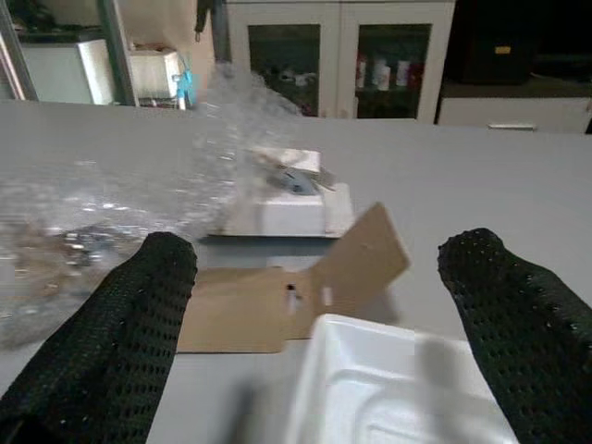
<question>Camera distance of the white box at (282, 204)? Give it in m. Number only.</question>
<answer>0.25</answer>
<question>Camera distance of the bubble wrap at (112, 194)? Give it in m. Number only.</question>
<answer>0.22</answer>
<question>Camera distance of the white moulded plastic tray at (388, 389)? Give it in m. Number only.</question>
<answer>0.16</answer>
